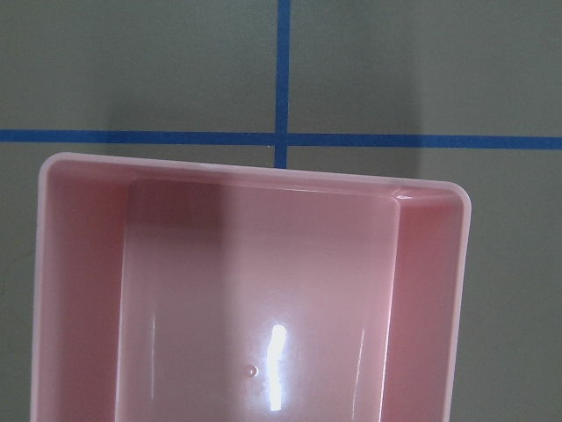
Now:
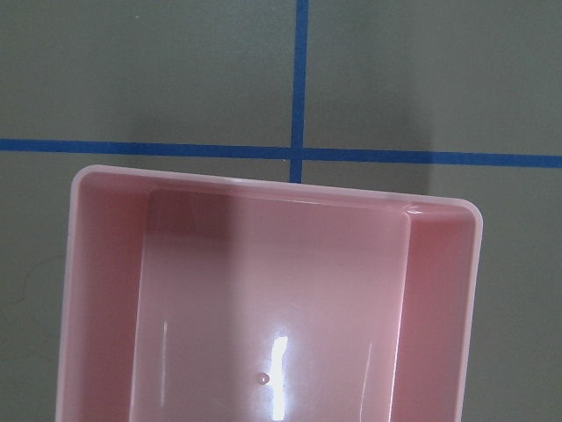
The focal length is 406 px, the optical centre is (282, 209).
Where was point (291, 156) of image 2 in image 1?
[275, 142]
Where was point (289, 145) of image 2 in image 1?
[273, 130]
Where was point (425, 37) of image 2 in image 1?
[413, 15]
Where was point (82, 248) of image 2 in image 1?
[55, 240]
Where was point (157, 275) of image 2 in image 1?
[140, 267]
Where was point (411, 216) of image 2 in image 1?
[400, 202]
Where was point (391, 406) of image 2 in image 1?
[382, 397]
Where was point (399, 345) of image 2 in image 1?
[390, 335]
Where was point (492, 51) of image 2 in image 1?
[482, 29]
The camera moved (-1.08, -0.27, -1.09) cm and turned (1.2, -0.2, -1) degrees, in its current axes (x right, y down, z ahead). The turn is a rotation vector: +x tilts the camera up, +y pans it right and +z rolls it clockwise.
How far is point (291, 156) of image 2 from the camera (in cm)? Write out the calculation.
Same point in image 1: (275, 142)
Lens distortion: small
With the camera's turn undone = (275, 142) rotated by (-1.2, 0.2, 1) degrees = (278, 151)
Parallax in x = 278 - 291 = -13 px
Pixels from centre = 278 - 282 = -4 px
Depth = (focal length · move right - pixels from centre · move ahead) / parallax = (406 · (-1.08) - (-4) · (-1.09)) / (-13) = (-438.48 - 4.36) / (-13) = -442.84 / (-13) = 34.1 cm
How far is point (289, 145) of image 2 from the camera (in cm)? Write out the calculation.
Same point in image 1: (273, 130)
Lens distortion: small
With the camera's turn undone = (273, 130) rotated by (-1.2, 0.2, 1) degrees = (276, 139)
Parallax in x = 276 - 289 = -13 px
Pixels from centre = 276 - 282 = -6 px
Depth = (focal length · move right - pixels from centre · move ahead) / parallax = (406 · (-1.08) - (-6) · (-1.09)) / (-13) = (-438.48 - 6.54) / (-13) = -445.02 / (-13) = 34.2 cm
